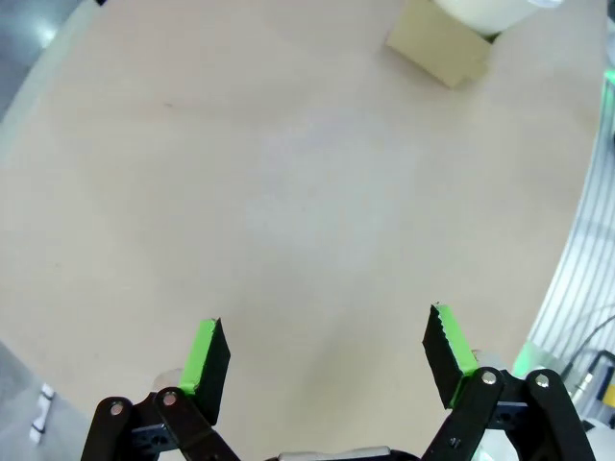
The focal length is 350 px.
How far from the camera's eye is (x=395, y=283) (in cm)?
30.9

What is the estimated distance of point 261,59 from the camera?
12.32 inches

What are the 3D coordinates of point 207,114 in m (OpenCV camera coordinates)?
(-0.095, -0.114, 0.307)

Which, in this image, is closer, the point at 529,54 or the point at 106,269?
the point at 106,269

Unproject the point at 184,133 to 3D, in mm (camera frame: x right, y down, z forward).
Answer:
(-115, -96, 305)

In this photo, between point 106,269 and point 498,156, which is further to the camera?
point 498,156

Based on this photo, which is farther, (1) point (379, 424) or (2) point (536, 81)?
(2) point (536, 81)

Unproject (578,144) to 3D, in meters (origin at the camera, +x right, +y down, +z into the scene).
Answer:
(0.339, -0.114, 0.332)

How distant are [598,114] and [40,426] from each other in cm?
214.8

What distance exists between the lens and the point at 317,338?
30.2 centimetres

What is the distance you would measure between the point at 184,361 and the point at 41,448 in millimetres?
1759

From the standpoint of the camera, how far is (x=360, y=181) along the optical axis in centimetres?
31.2

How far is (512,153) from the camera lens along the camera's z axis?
32.3cm

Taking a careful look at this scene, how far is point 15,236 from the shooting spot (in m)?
0.29

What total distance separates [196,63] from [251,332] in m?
0.27

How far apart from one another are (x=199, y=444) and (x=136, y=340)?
0.26 metres

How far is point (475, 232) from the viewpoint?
0.32 meters

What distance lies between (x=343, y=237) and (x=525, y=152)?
0.23 m

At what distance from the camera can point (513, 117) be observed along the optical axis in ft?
1.07

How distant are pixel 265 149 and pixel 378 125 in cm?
10.9

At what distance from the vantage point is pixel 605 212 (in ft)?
1.57
